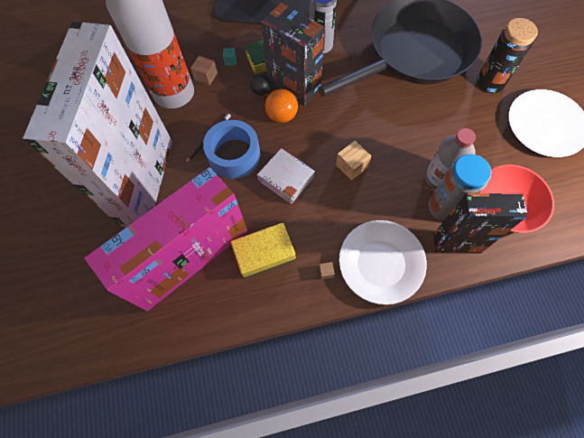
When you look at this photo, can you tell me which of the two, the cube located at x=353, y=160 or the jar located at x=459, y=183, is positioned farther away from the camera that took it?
Probably the cube.
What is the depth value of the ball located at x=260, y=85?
The camera is 88.8cm from the ball located at x=260, y=85.
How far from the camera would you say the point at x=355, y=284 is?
Close to 74.9cm.
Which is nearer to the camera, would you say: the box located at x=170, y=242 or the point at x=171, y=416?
Going with the box located at x=170, y=242.
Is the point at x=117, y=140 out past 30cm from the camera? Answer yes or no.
yes
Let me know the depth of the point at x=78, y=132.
Close to 56.0cm.
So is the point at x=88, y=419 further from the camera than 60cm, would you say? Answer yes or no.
yes
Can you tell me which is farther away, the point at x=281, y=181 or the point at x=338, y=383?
The point at x=338, y=383 is deeper.
